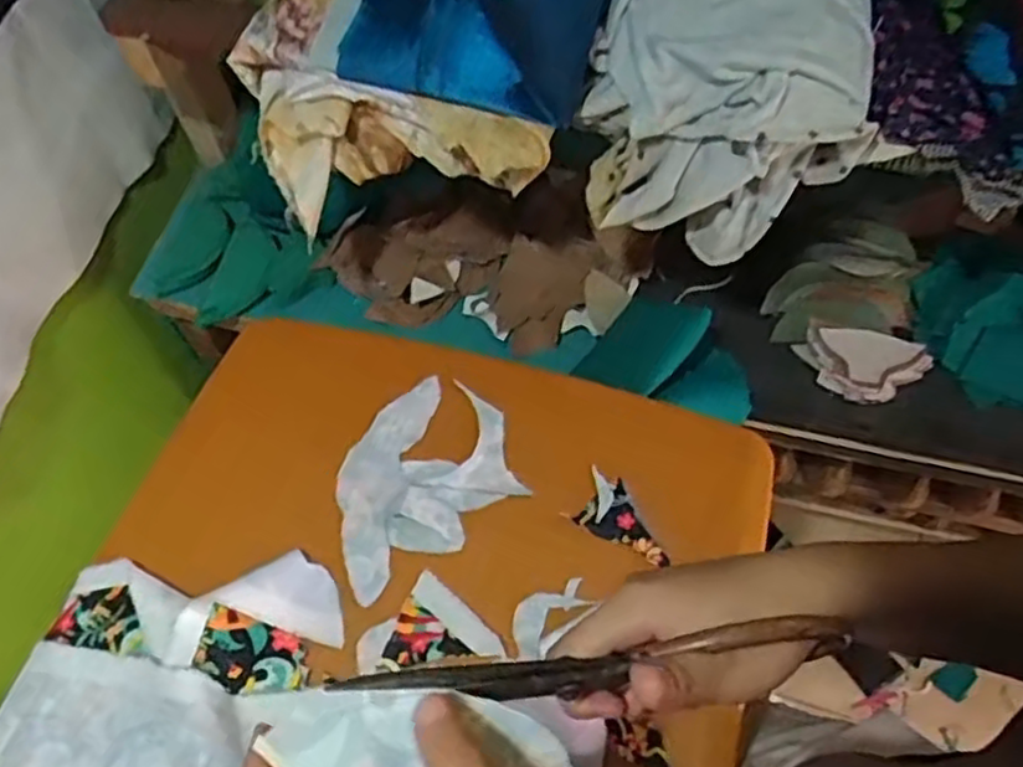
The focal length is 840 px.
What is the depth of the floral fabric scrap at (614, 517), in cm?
62.3
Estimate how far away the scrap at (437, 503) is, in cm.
65.6
